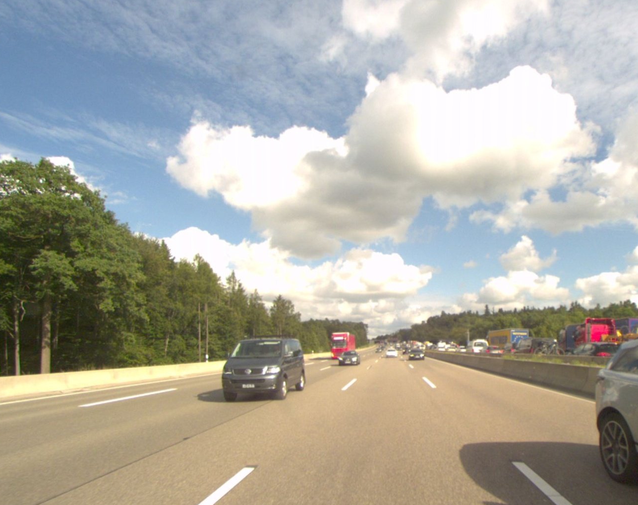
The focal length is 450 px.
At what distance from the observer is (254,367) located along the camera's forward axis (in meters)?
13.8

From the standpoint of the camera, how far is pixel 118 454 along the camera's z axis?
7.77m

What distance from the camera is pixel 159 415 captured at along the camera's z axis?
12524 mm

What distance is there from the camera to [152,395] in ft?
60.7

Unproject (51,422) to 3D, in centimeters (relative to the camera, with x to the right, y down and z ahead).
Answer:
(-676, 444, 1218)

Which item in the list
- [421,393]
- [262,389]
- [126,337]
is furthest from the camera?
[126,337]

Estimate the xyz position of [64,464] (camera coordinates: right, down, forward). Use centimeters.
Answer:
(-395, 335, 728)

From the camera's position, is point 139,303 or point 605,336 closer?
point 605,336

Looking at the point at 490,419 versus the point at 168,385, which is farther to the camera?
the point at 168,385

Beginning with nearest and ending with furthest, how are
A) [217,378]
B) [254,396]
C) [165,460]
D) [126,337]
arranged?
[165,460] < [254,396] < [217,378] < [126,337]

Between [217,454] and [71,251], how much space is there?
53.0m

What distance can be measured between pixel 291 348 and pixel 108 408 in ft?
19.3

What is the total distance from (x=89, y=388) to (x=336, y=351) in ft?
154

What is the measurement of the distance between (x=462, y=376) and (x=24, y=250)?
165 ft

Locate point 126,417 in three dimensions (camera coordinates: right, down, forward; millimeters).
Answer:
(-5051, 4461, 12380)

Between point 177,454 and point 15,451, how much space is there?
320 centimetres

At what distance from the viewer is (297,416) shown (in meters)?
10.9

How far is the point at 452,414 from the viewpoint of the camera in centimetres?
1002

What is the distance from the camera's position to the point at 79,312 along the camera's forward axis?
220 ft

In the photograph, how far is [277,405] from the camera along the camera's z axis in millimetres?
13483

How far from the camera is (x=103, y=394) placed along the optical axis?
20.2 m

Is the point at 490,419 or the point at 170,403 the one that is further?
the point at 170,403

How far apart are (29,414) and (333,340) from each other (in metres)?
55.3
